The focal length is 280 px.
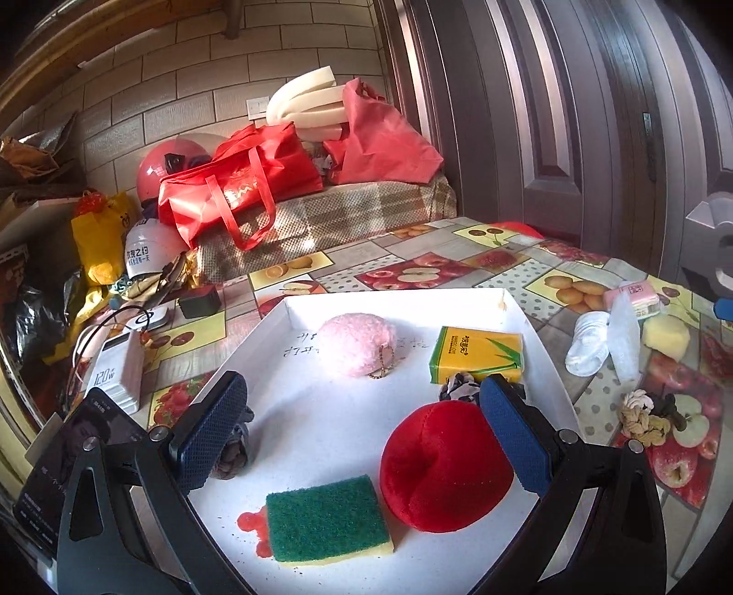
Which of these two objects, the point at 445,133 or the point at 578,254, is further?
the point at 445,133

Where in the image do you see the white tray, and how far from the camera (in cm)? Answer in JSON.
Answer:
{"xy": [305, 427], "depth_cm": 19.6}

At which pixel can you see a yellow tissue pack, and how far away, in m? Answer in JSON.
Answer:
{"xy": [476, 354], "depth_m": 0.208}

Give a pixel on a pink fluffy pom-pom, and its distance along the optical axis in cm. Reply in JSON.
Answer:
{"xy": [356, 343], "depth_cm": 23.9}

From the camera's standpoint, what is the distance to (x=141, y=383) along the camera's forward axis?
0.26m

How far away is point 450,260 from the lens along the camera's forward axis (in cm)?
46.9

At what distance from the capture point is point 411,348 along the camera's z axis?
0.27m

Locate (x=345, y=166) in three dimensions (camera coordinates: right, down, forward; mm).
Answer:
(-48, -374, 728)

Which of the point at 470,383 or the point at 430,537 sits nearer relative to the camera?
the point at 430,537

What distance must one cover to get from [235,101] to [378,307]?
966 mm

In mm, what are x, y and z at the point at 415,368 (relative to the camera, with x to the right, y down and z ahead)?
(48, 61, 243)

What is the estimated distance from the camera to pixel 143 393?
0.803ft

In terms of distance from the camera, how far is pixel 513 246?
1.609 ft

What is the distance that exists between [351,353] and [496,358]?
120 millimetres

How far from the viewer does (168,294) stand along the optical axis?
614mm

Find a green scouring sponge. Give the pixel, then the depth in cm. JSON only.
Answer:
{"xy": [326, 518], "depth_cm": 10.4}

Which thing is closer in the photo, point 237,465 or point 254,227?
point 237,465

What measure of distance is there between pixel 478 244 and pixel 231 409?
52.9 centimetres

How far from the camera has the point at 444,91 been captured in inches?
26.85

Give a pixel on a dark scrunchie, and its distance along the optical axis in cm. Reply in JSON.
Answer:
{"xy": [233, 450], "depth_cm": 15.8}

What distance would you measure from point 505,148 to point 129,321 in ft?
3.69

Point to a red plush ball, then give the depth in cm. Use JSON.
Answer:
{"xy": [441, 469], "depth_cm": 10.7}

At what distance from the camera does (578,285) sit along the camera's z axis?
1.063 feet
